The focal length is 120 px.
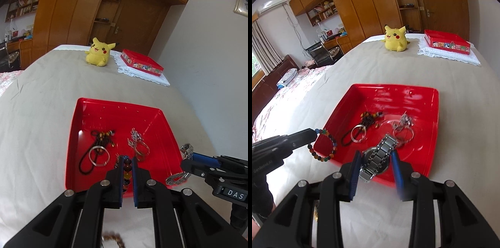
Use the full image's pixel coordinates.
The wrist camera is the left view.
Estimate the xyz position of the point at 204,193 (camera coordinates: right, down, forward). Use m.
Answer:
(0.267, 0.226, 0.269)

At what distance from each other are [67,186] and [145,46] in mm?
2899

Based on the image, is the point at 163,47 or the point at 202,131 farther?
the point at 163,47

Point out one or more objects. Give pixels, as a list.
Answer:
- silver ring (99,156)
- dark beaded cord (102,139)

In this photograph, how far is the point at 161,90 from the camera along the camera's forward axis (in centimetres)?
63.9

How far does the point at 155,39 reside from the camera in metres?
2.105

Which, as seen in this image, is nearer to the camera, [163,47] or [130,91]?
[130,91]

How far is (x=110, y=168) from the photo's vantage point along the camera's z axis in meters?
0.257

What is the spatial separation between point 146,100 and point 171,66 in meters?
1.526

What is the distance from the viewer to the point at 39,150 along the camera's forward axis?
22.1cm

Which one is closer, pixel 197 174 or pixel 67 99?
pixel 197 174

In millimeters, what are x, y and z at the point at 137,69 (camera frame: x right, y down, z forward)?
(84, -340, 663)

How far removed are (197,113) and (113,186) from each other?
135.1 centimetres

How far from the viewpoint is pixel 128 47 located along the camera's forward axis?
223.9cm

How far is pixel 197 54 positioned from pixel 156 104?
1.245 metres

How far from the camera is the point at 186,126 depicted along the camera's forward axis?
475 mm

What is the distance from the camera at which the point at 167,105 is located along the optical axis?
53.0 centimetres

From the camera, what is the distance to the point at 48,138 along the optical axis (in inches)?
9.84
